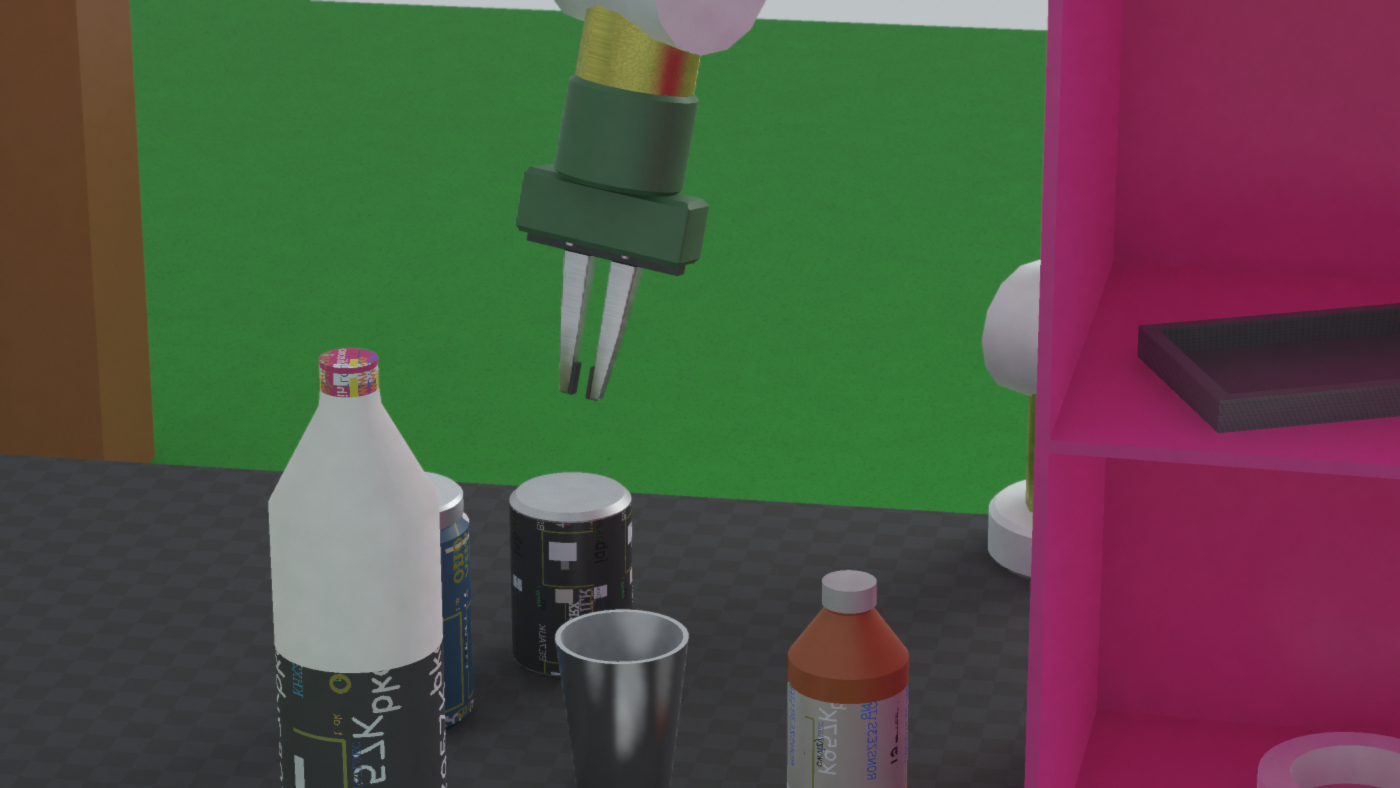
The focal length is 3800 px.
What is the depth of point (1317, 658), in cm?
221.2
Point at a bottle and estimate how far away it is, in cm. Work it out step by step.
Pixel: (847, 693)
Edges: (788, 679), (908, 679)
Apparent size = 908 - 788 = 120 px
Physical size: about 6.6 cm
Depth = focal length * physical size / apparent size = 3800 * 6.6 / 120 = 209.0 cm
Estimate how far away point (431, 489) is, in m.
1.961
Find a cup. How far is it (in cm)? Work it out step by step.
Pixel: (622, 696)
Edges: (564, 699), (680, 699)
Apparent size = 680 - 564 = 116 px
Physical size: about 6.5 cm
Depth = focal length * physical size / apparent size = 3800 * 6.5 / 116 = 212.9 cm
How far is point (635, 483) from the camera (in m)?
4.634
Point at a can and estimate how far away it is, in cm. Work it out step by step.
Pixel: (566, 559)
Edges: (511, 576), (631, 575)
Apparent size = sqrt((631 - 511)^2 + (576 - 575)^2) = 120 px
Physical size: about 7.3 cm
Depth = focal length * physical size / apparent size = 3800 * 7.3 / 120 = 231.2 cm
